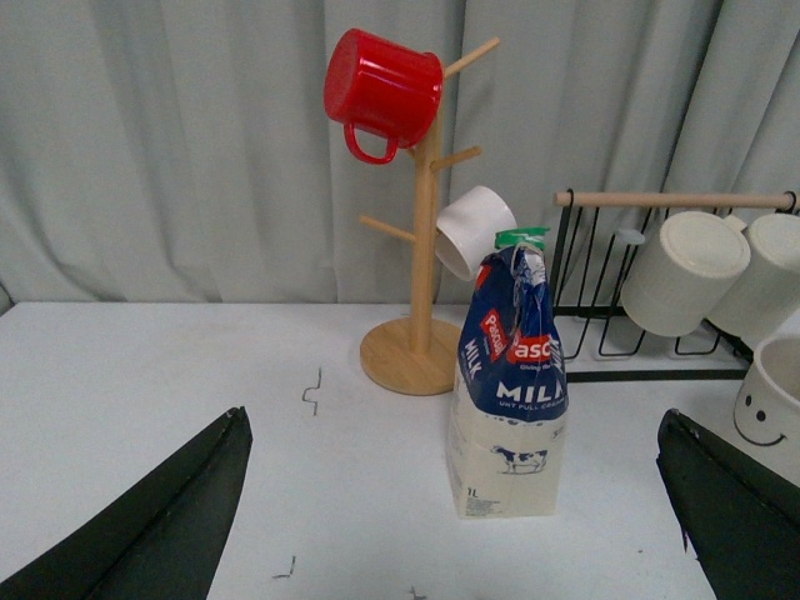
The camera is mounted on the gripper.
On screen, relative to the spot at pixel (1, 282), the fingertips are lower.
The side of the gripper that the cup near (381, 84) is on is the left.
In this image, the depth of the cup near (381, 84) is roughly 35.7 centimeters.
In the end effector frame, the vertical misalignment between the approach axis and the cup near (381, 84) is 3.0 centimeters up.
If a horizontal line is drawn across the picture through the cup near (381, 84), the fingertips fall below it.
